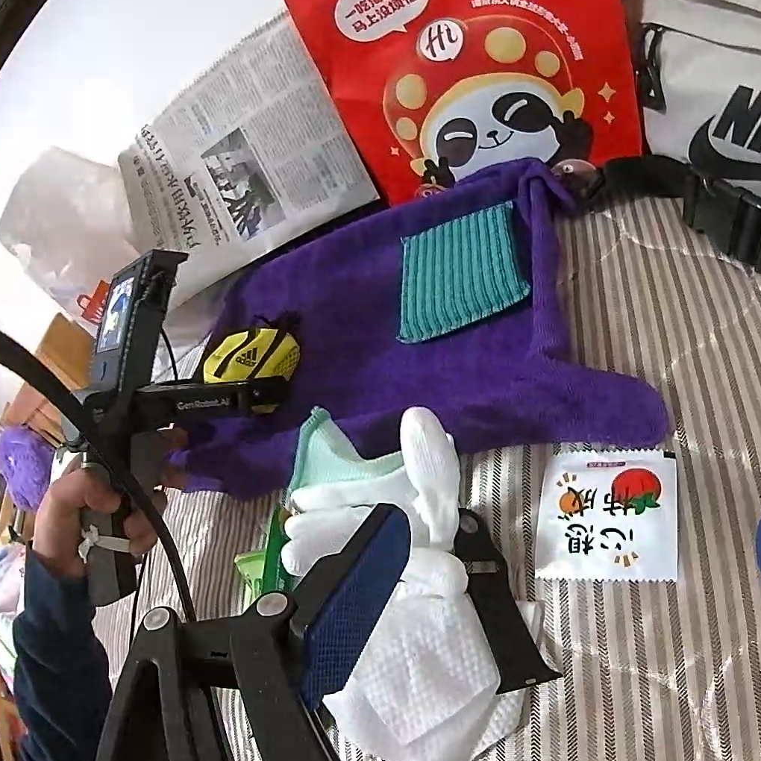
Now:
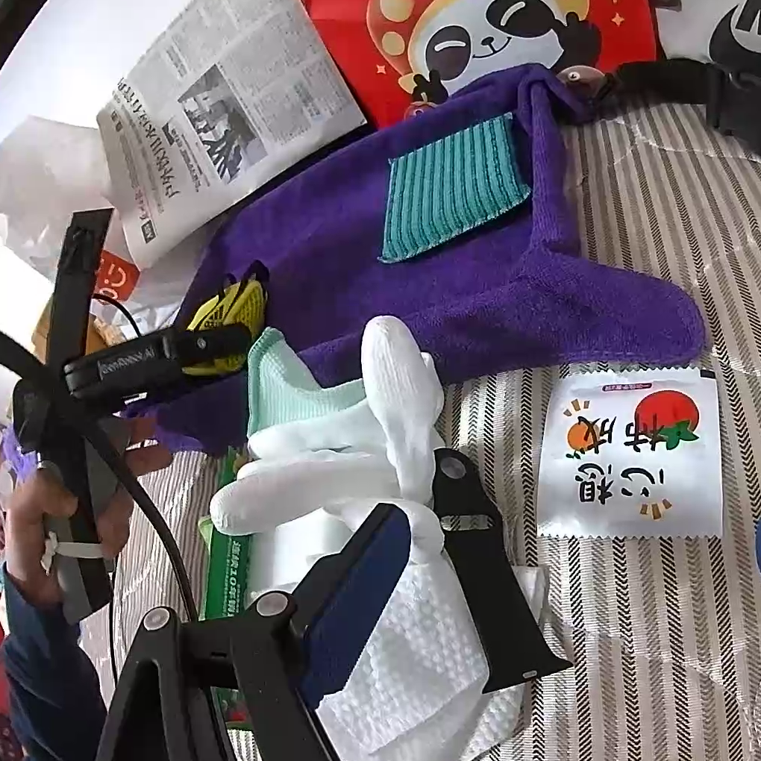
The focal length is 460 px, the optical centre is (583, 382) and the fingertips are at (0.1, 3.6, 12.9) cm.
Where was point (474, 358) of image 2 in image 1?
[484, 436]
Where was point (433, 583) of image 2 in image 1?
[458, 613]
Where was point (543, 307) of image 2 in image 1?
[541, 400]
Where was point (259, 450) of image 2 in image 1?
[303, 504]
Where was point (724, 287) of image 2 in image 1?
[686, 381]
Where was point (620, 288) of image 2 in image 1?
[602, 387]
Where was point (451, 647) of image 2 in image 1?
[471, 660]
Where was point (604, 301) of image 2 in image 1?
[589, 397]
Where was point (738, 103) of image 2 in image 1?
[710, 206]
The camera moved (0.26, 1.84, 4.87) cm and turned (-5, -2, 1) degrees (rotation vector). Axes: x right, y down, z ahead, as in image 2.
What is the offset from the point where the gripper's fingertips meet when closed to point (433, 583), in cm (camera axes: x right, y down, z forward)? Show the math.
Same point in image 1: (458, 613)
Lens distortion: large, but it mostly cancels out here
Without the rotation = (458, 613) rotated by (5, 2, -1) degrees = (483, 565)
Shift in x = 483 - 433 = 50 px
Pixels from centre = 483 - 583 = -100 px
Depth = (focal length * move right - pixels from centre * move ahead) / shift = (460 * 0.26 - (-100) * 4.87) / 50 = (119.6 - (-487)) / 50 = 606.6 / 50 = 12.1 cm
Right of the camera ≈ -4.4 cm
Down from the camera ≈ 5.9 cm
Offset = (right, down, depth) - fingertips = (-4.4, 5.9, 12.1) - (0.1, 3.6, 12.9) = (-4.5, 2.3, -0.8) cm
Between the fingers? no
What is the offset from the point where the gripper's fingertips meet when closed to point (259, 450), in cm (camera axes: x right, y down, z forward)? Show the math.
Same point in image 1: (303, 504)
Lens distortion: too large to triangulate
Estimated depth ≈ 15.6 cm
Right of the camera ≈ -13.6 cm
Down from the camera ≈ 2.9 cm
Offset = (right, down, depth) - fingertips = (-13.6, 2.9, 15.6) - (0.1, 3.6, 12.9) = (-13.7, -0.7, 2.7) cm
Between the fingers? no
